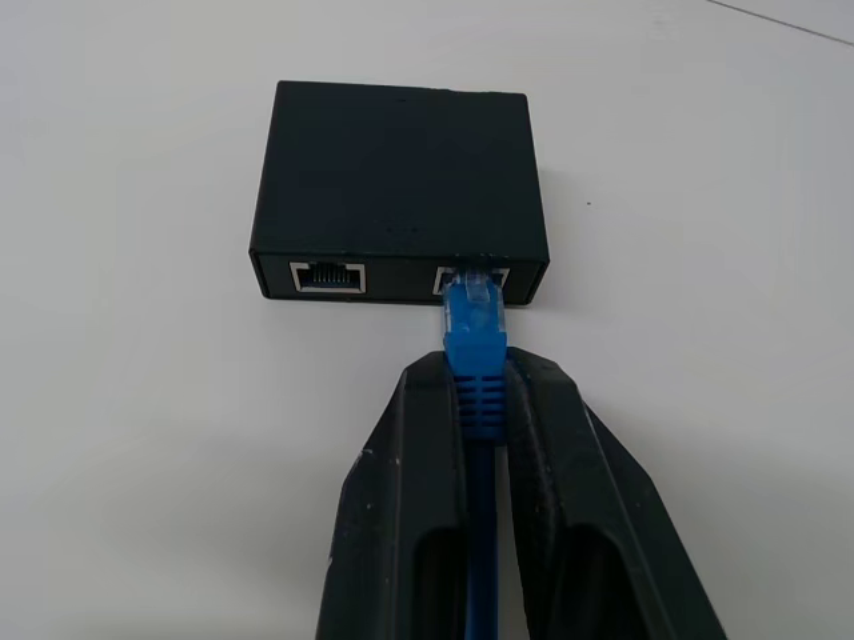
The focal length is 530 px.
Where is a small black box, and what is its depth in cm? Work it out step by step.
Location: (399, 186)
Edges: (259, 189), (541, 199)
Span in the image = √((541 - 259)² + (199 - 189)²) = 282 px
True span ≈ 5.5 cm
Distance from the camera = focal length · true span / span in the image = 530 · 5.5 / 282 = 10.3 cm
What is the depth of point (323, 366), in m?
0.102
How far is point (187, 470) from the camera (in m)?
0.093
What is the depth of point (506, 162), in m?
0.108
